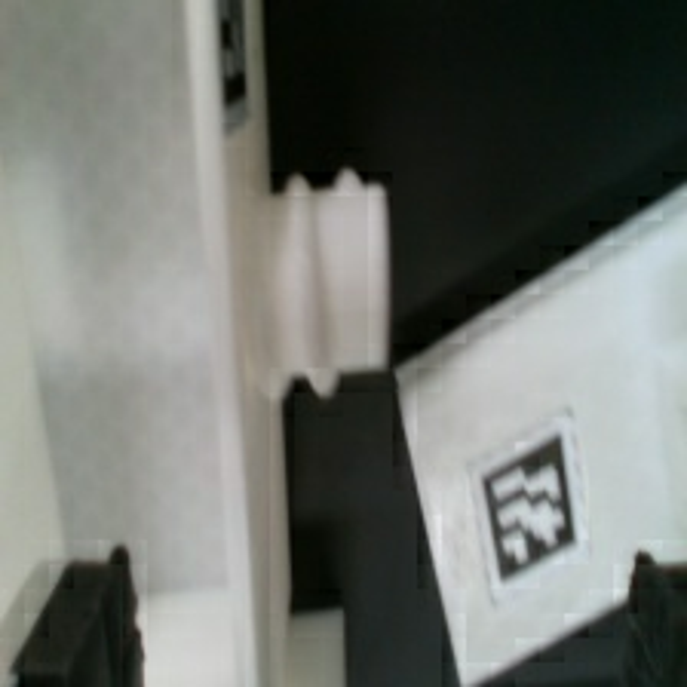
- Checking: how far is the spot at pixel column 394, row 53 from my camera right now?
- Estimated at 110 millimeters.
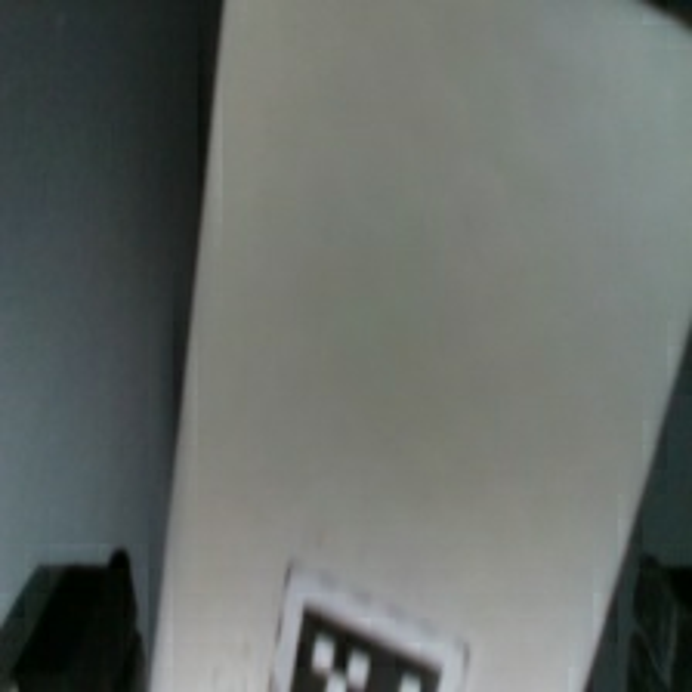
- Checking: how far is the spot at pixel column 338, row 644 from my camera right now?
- Estimated at 69 millimeters.
